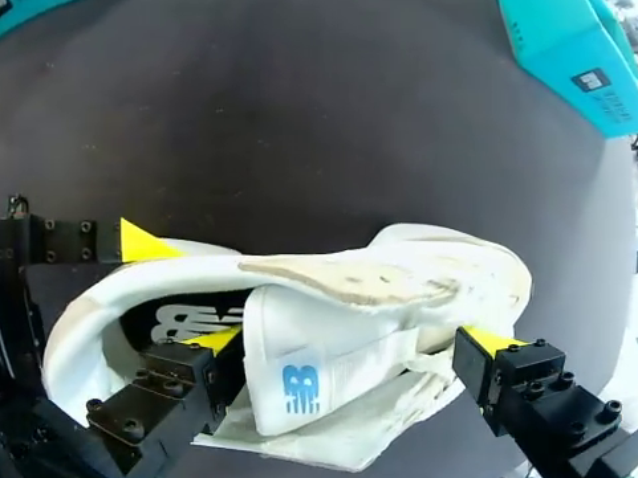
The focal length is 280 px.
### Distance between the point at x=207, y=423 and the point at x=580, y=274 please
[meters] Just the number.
0.468

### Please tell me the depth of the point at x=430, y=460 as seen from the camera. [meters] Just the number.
0.222

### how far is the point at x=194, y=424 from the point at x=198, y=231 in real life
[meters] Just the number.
0.129

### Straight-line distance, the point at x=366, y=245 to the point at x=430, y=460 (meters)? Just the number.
0.261

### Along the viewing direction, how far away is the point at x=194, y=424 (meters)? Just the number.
0.062

